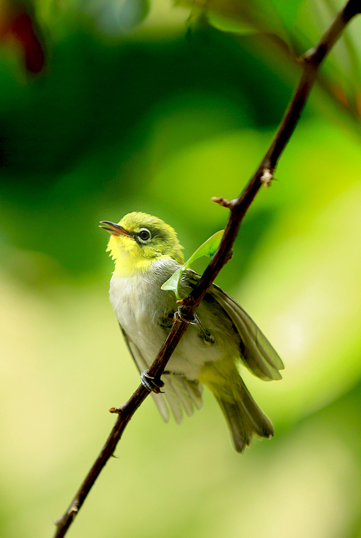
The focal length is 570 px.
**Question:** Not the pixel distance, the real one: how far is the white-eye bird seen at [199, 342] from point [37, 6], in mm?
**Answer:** 191 mm

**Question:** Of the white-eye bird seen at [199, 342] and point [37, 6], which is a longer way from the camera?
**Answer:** point [37, 6]

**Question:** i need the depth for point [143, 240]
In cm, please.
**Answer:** 22.8 cm

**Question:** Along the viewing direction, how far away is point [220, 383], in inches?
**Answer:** 10.5 in

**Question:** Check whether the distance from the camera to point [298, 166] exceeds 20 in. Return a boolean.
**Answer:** false

